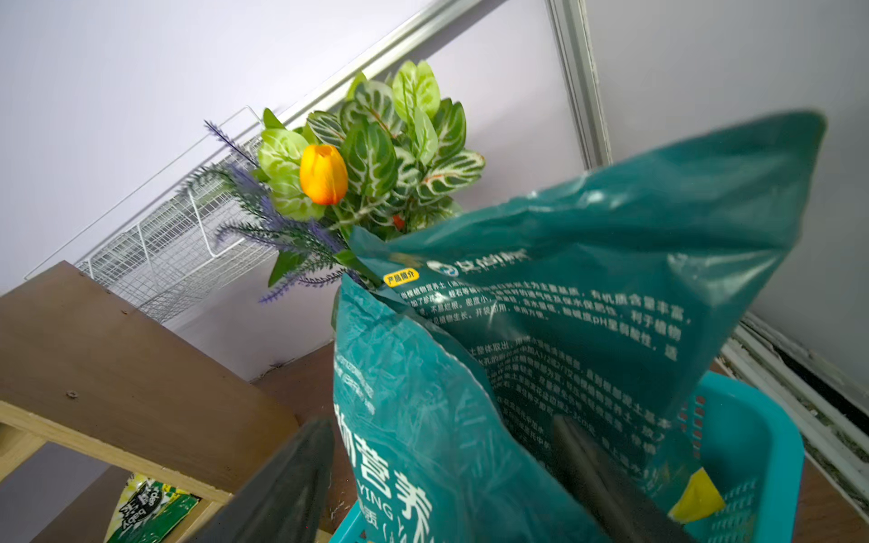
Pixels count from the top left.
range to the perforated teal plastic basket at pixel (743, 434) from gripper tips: 10 inches
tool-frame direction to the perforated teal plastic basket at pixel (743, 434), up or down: down
